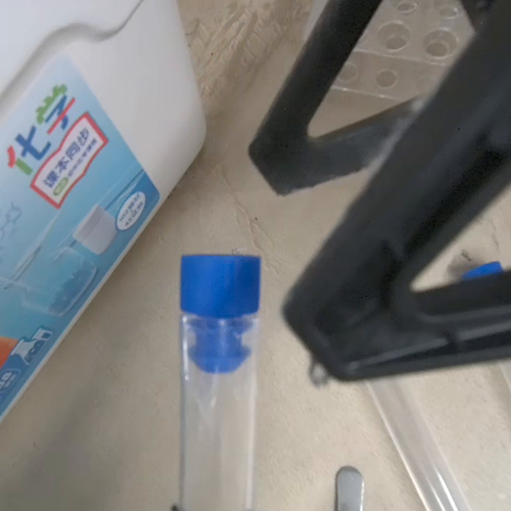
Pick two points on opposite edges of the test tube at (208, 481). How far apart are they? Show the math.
True size ≈ 1.3 cm
Opposite edges: (181, 481), (253, 482)
Apparent size = √((253 − 181)² + (482 − 481)²) = 72 px
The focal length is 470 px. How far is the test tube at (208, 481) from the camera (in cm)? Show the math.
Distance from the camera = focal length × true size / apparent size = 470 × 1.3 / 72 = 8.5 cm
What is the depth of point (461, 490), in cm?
18.1
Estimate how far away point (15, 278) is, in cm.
16.6
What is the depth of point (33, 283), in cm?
17.6
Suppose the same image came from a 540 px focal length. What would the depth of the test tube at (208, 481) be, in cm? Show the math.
Distance from the camera = focal length × true size / apparent size = 540 × 1.3 / 72 = 9.8 cm
